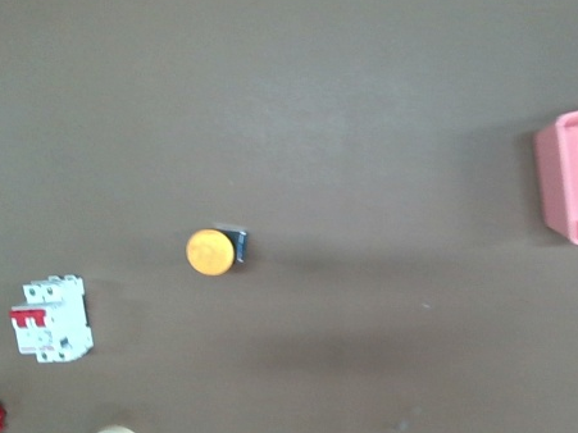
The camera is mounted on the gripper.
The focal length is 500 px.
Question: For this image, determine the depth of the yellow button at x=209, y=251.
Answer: 421 mm

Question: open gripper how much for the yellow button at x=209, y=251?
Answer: 41 mm

